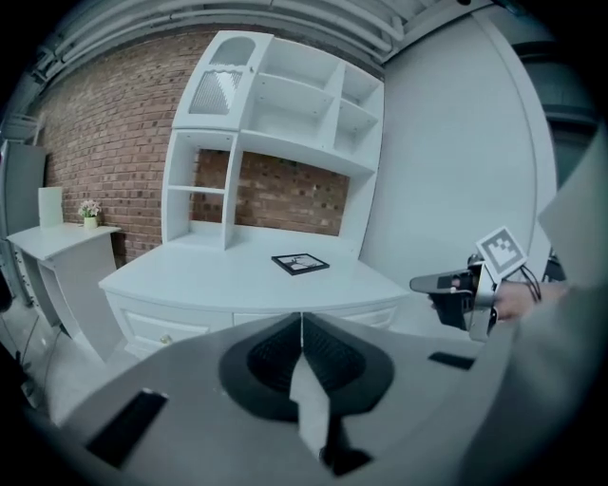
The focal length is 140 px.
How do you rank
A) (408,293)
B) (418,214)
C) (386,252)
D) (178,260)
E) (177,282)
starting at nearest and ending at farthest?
(177,282) → (178,260) → (408,293) → (418,214) → (386,252)

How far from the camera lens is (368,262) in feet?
3.700

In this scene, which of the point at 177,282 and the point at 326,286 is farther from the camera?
the point at 326,286

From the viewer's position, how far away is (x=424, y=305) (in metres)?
0.643

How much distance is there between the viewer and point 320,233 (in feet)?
3.444

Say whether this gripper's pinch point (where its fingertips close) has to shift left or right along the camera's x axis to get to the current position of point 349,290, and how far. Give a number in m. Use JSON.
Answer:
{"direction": "right", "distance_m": 0.142}

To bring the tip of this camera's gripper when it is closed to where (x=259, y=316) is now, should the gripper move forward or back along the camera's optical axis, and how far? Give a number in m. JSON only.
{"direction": "forward", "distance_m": 0.195}

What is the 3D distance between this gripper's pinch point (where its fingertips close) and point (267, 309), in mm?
237

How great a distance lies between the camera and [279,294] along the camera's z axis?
362 millimetres

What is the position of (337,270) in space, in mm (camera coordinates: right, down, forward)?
(150, 116, 597)

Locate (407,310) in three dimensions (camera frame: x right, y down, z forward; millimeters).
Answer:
(658, 429, 739)

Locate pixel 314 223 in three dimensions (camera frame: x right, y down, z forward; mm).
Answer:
(87, -140, 1015)

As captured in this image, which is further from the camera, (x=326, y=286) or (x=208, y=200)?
(x=208, y=200)

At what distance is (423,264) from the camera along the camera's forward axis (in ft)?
2.271

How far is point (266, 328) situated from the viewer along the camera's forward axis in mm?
73

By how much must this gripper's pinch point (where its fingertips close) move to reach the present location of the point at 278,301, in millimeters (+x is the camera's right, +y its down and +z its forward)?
(-67, 90, 225)

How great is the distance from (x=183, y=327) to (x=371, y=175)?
100.9 cm

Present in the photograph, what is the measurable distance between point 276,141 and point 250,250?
50.8 centimetres

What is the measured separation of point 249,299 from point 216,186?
0.759m

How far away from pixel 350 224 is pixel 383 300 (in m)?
0.565

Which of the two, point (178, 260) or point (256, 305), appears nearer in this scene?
point (256, 305)

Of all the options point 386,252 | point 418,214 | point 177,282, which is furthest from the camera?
point 386,252

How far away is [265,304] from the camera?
1.030 feet

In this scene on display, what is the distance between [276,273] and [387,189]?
1.036m

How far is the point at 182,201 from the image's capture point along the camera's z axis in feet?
1.918

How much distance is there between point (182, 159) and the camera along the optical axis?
1.620 ft

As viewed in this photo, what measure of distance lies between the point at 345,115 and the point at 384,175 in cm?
56.9
